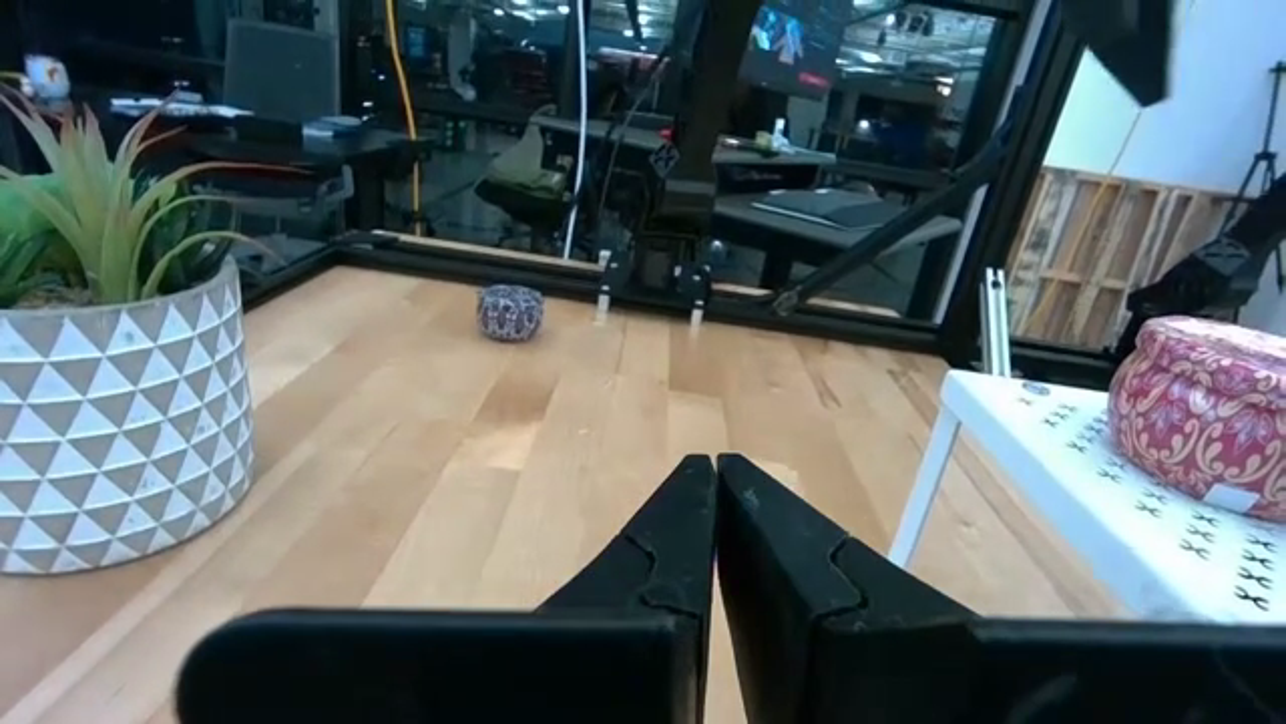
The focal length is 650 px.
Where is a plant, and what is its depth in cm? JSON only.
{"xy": [105, 210], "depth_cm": 26.8}
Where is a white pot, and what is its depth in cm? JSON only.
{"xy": [127, 431], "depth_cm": 27.9}
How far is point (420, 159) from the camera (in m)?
2.440
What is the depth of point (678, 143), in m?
0.665
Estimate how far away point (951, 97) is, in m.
3.327
